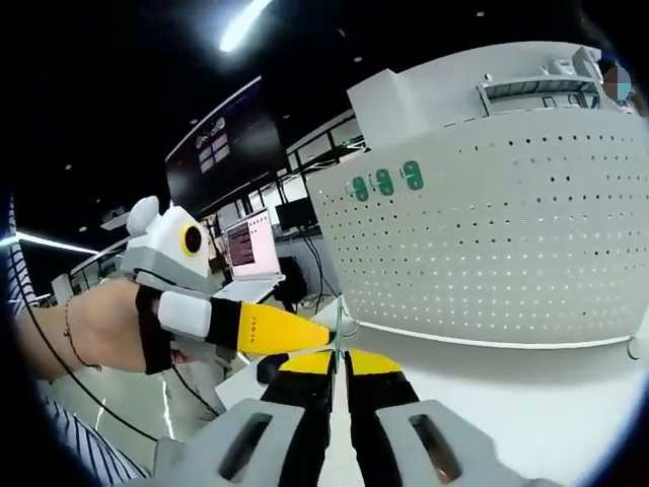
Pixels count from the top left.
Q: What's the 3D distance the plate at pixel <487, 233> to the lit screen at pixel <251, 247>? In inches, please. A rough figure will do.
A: 29 in
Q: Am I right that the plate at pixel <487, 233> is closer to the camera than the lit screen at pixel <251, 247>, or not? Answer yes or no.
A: Yes
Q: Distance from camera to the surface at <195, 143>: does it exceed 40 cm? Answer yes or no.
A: Yes
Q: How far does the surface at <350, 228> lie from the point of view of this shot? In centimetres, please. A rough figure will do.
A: 42 cm
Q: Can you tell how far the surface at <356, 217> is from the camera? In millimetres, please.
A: 399 mm
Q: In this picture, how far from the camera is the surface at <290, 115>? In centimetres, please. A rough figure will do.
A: 309 cm
